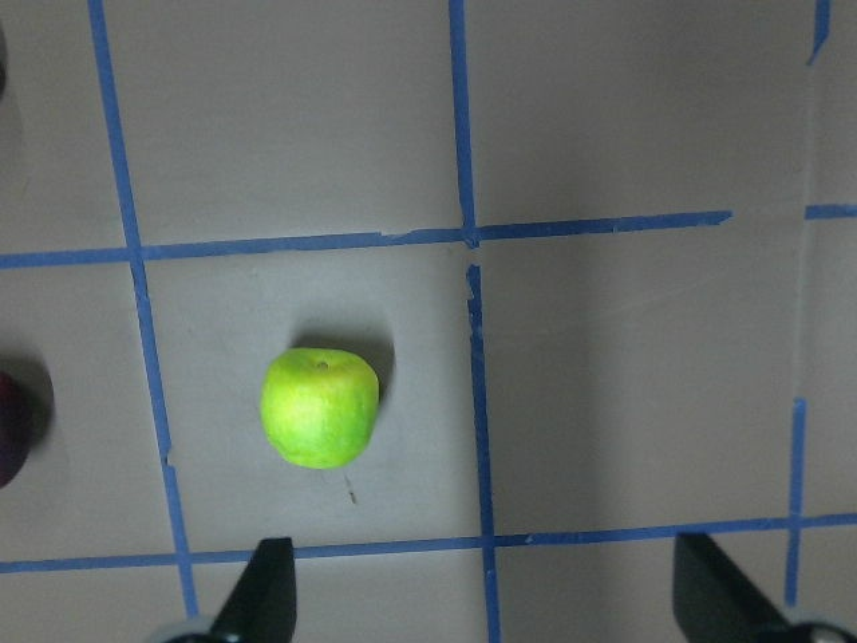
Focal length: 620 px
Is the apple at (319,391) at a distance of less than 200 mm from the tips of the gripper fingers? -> No.
